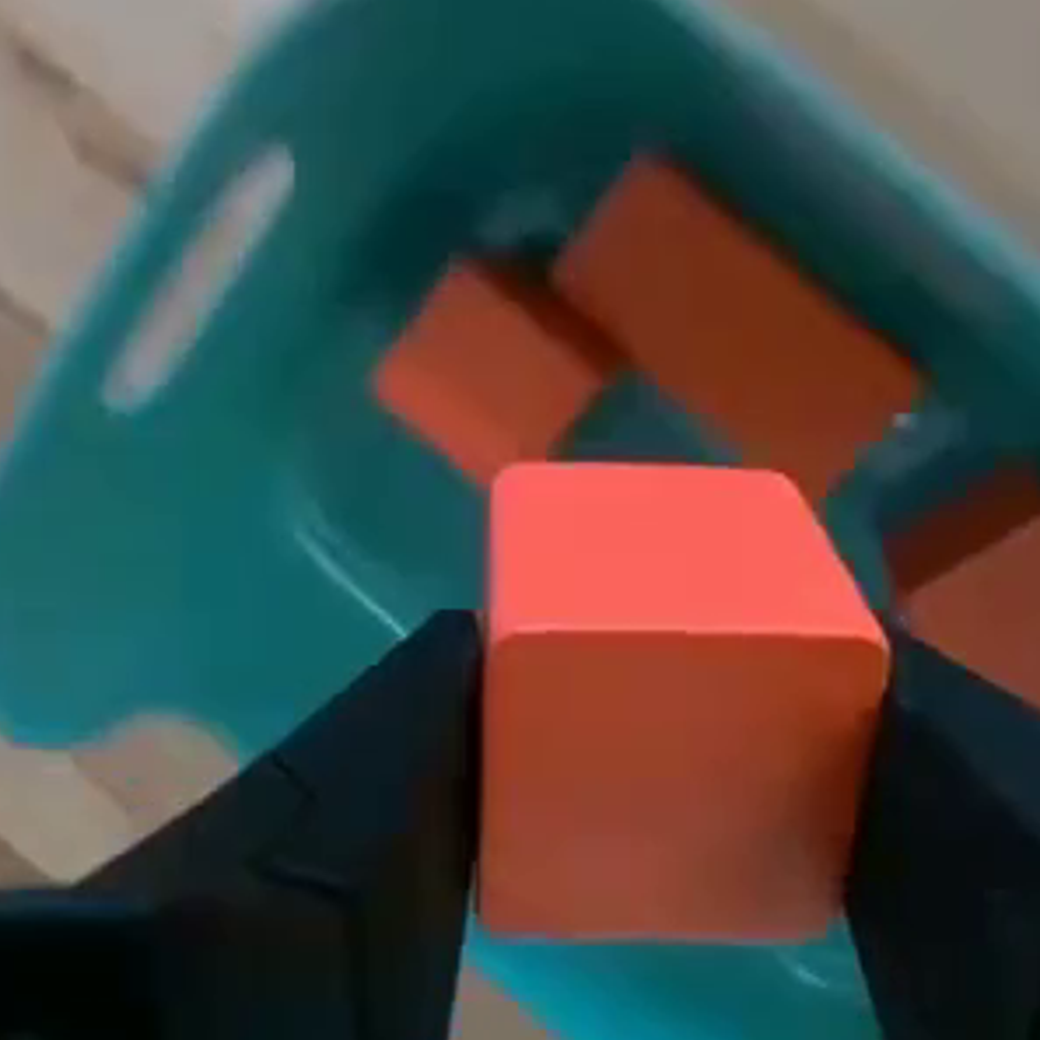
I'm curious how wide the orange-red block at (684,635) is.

2.9 cm

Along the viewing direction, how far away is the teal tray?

21.8 cm

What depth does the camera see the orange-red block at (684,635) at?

8.2 cm

